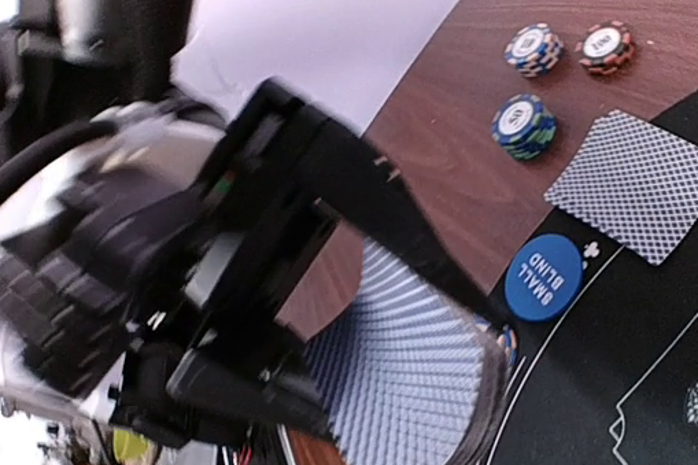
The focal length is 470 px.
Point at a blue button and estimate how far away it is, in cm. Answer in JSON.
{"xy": [546, 273], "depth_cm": 24.1}
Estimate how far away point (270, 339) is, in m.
0.175
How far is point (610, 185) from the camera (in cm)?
23.0
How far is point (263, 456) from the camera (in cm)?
38.8
